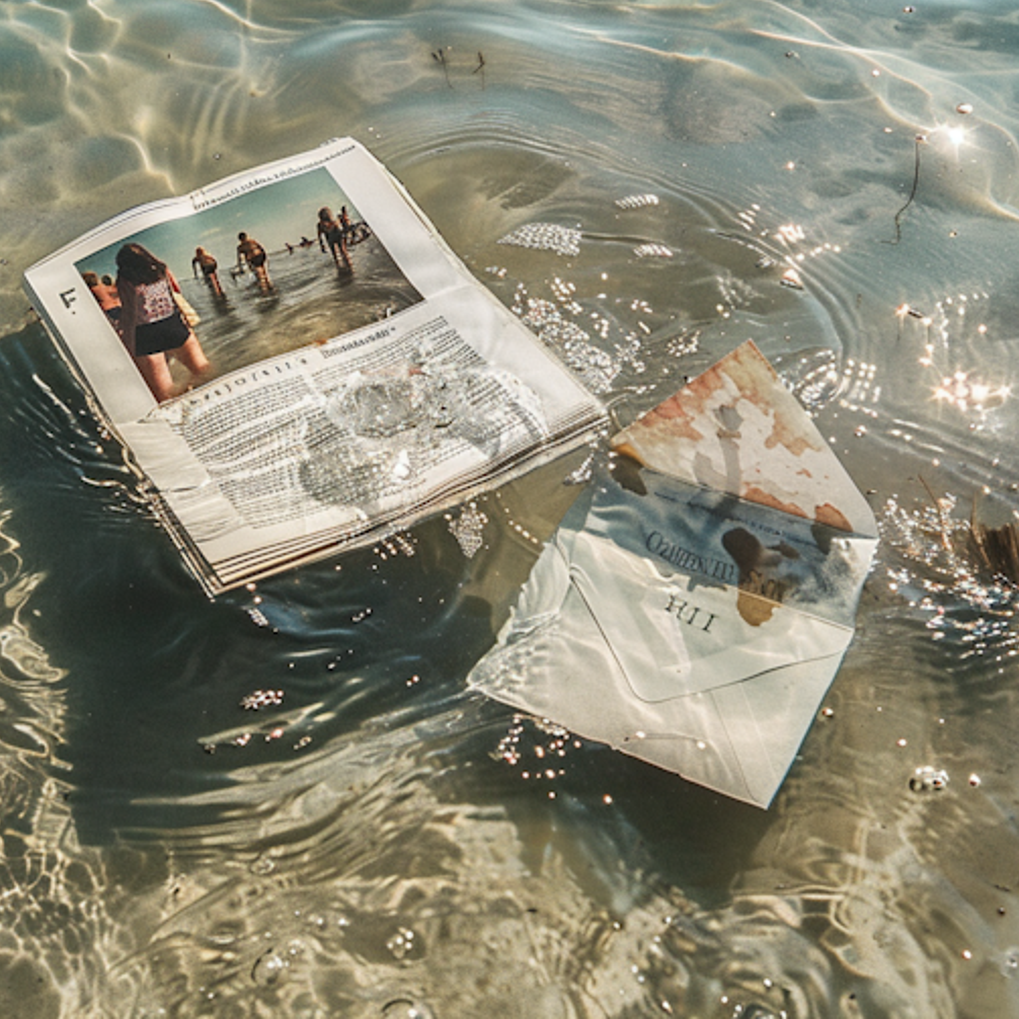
Input: What's the 3D distance the newspaper at <300, 361> to the white envelope at <695, 586>? (in millimetres)
Output: about 253 mm
Input: What's the 3D distance the spot at <27, 69> to the spot at <221, 570>? (in millimetres)
Output: about 479 mm
Input: What's the 3D distance the spot at <509, 92> to the spot at <908, 351>? (in millimetres)
Output: about 346 mm
Input: From this vantage point, how far off is the newspaper at <300, 361>? (in millimetres)
Output: about 828 mm
Input: Estimate how far from the lens the white envelope is. (in millimetres)
Output: about 744 mm
Input: Let me know the depth of the spot at <27, 69>. (in millimetres)
Output: about 1042 mm
Input: Tell me whether the spot at <908, 351> is closer to the camera than the spot at <509, 92>. Reply YES or NO.
Output: YES
Input: How far does the spot at <221, 570> lie from the point of view of this shot? (in millimetres)
Output: about 739 mm
